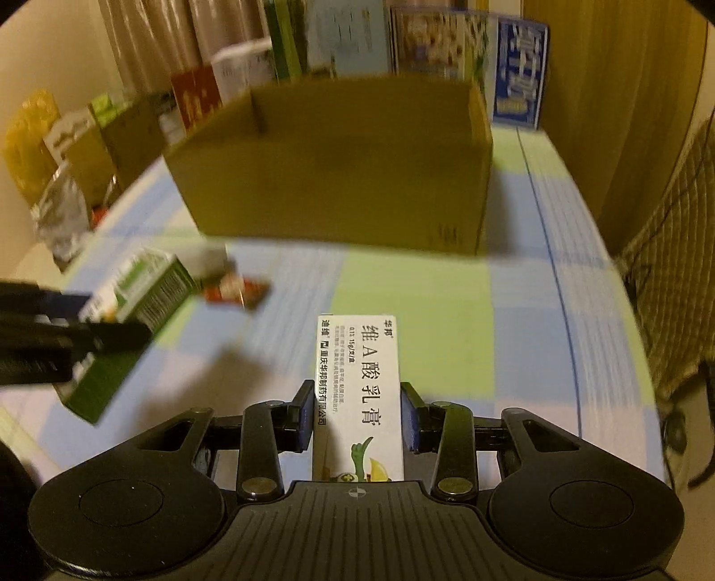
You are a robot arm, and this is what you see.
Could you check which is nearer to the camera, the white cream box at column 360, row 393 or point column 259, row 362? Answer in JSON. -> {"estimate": "white cream box at column 360, row 393"}
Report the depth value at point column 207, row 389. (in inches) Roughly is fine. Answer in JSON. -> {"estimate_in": 10}
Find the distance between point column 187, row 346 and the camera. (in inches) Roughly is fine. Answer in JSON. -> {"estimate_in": 11}
